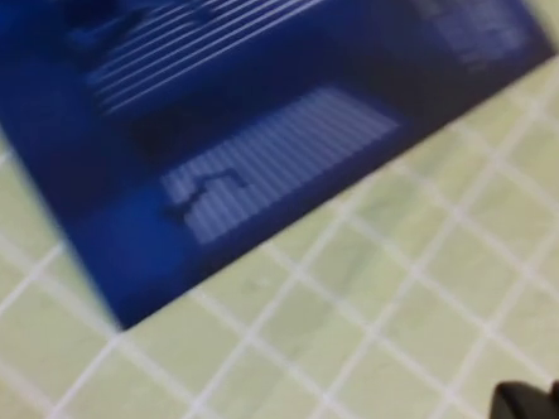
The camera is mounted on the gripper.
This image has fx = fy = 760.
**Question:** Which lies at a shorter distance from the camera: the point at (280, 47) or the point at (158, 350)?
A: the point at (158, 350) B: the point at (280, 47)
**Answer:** A

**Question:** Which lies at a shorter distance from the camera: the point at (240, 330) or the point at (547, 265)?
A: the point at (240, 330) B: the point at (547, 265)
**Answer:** A

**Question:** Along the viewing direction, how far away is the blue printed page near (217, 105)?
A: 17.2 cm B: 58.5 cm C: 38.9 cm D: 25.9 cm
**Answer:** C

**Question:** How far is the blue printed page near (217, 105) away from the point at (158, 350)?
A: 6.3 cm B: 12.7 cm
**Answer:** B

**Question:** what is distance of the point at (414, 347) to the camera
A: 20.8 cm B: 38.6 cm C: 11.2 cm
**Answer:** B

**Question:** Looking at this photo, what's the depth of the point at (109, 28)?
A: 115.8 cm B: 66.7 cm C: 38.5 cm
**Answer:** C

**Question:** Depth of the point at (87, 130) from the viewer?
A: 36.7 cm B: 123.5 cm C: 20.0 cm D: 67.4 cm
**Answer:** A

